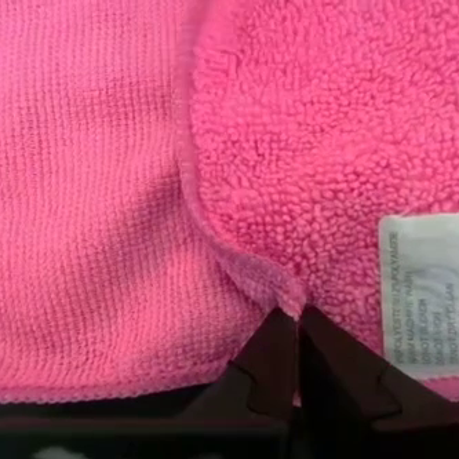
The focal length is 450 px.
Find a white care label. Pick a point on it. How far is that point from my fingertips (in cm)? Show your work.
Where the fingertips would meet: pixel (292, 327), depth ≈ 10.9 cm
White care label: pixel (430, 252), depth ≈ 10.6 cm
Ahead = object depth - fingertip depth = 10.6 - 10.9 = -0.3 cm
Right of the fingertips ≈ 3.3 cm
Down from the fingertips ≈ -1.8 cm
Straight-line distance = √(ahead² + right² + down²) = √((-0.3)² + 3.3² + (-1.8)²) = 3.8 cm
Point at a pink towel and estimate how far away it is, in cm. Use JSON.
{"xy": [19, 276], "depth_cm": 11.2}
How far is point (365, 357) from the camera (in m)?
0.08
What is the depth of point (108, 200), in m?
0.11
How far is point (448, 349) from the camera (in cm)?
10.5
